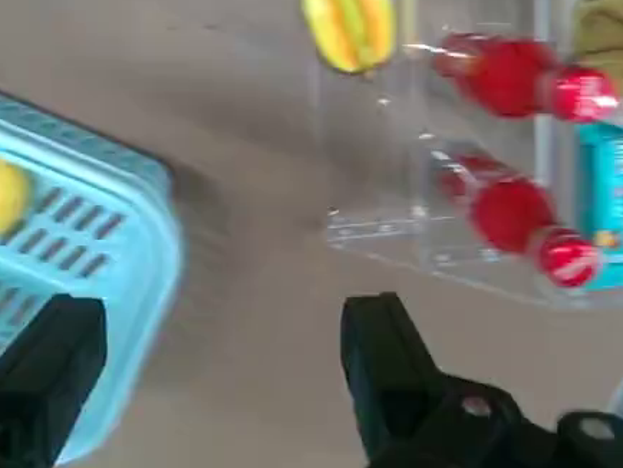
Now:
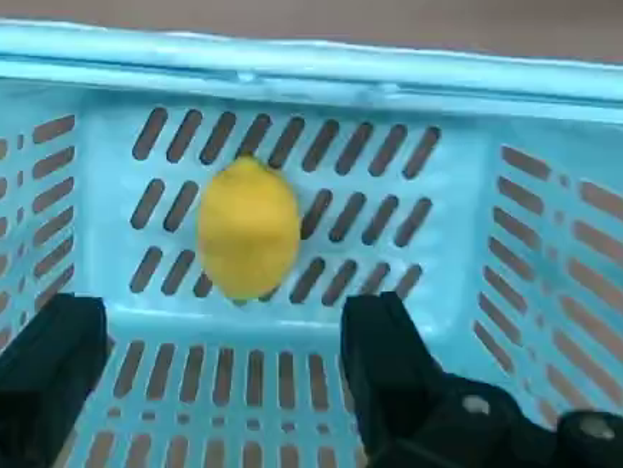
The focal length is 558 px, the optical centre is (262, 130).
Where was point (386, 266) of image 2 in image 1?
[83, 248]
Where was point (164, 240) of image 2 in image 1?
out of view
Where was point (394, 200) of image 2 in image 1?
[99, 208]
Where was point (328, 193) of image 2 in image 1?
[59, 189]
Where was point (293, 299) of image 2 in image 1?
[18, 250]
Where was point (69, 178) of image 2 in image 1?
out of view
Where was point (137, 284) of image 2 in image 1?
out of view
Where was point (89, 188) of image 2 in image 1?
out of view
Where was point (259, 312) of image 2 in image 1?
out of view
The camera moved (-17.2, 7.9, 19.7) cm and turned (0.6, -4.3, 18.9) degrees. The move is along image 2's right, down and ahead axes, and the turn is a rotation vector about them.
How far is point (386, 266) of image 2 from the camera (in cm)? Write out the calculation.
In image 1: (83, 248)
Lens distortion: small
Corrected for the turn = (83, 248) rotated by (-0.6, 4.3, -18.9) degrees = (175, 296)
Disparity in x = 175 − 386 = -211 px
Pixels from centre = 175 − 262 = -87 px
Depth = (focal length × move right − pixels from centre × move ahead) / disparity = (558 × (-17.2) − (-87) × 19.7) / (-211) = (-9597.6 − (-1713.9)) / (-211) = -7883.7 / (-211) = 37.4 cm
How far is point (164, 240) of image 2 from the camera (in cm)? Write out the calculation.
In image 1: out of view, so can't triangulate
Depth by eye ≈ 37.1 cm
